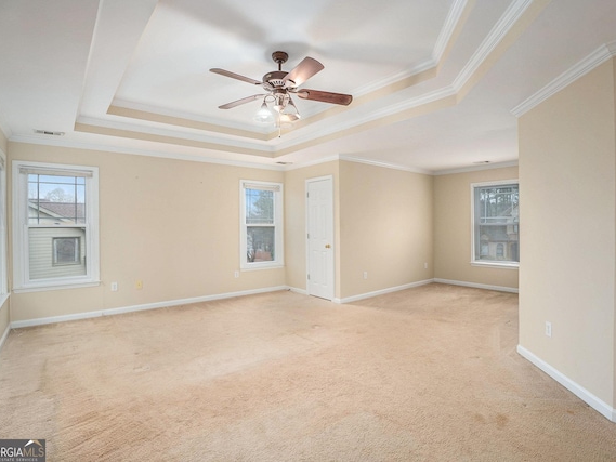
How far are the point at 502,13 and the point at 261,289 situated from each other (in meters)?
5.33

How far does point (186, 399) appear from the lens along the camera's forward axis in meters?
2.52

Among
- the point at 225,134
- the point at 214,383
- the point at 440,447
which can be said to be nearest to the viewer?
the point at 440,447

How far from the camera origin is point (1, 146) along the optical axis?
3.92m

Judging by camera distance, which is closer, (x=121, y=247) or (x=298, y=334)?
(x=298, y=334)

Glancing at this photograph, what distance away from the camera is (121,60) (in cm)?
274

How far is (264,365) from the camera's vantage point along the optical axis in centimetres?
310

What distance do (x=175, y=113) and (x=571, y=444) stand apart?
495 centimetres

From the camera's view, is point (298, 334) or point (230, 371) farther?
point (298, 334)

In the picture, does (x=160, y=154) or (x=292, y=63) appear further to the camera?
(x=160, y=154)

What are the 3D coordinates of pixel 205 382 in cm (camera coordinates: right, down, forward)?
(-82, 122, 279)

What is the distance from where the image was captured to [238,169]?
606 cm

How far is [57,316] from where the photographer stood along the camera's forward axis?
459 centimetres

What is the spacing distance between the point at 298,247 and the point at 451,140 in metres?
3.19

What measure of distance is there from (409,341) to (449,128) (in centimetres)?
246

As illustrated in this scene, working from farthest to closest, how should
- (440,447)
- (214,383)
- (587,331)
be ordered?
(214,383) > (587,331) > (440,447)

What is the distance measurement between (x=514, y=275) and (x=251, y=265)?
4.72m

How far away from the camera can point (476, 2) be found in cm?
191

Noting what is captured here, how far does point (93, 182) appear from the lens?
481 cm

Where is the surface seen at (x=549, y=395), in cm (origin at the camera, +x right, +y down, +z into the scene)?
(175, 119, 240)

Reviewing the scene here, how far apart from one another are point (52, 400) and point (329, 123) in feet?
12.5

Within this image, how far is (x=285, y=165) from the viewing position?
632cm

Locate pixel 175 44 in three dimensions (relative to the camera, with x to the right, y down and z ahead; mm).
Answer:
(-1062, -1503, 2813)
